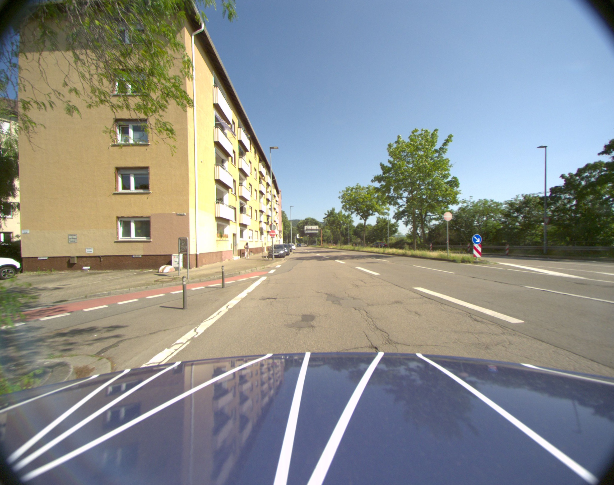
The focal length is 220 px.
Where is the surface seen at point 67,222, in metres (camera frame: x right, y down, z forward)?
(-13.65, -1.14, 12.39)

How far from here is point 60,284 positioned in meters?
9.45

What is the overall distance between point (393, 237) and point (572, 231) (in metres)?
37.2

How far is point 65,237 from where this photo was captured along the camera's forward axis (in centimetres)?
1241

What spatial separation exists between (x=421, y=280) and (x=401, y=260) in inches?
328

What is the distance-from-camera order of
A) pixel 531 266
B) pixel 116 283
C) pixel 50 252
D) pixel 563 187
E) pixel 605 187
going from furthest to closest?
pixel 563 187 → pixel 605 187 → pixel 50 252 → pixel 531 266 → pixel 116 283

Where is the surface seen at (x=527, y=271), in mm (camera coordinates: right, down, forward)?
(10025, 1301, 9725)

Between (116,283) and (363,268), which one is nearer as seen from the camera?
(116,283)

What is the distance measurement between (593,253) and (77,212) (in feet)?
122

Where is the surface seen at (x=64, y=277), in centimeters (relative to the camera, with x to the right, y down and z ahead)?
(-1249, 181, 1117)

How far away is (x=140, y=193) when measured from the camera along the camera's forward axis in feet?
40.5

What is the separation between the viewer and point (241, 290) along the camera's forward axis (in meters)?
7.93

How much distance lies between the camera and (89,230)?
12.4 metres

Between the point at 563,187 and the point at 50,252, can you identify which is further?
the point at 563,187

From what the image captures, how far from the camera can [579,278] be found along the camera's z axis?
781 cm

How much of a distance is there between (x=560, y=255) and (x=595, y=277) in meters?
15.6

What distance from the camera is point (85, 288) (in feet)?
28.3

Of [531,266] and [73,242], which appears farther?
[73,242]

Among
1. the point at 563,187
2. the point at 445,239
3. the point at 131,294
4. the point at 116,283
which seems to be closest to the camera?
the point at 131,294

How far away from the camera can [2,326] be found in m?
1.84

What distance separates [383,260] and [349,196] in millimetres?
19858

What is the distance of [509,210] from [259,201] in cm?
3083

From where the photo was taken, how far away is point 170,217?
12.4 meters
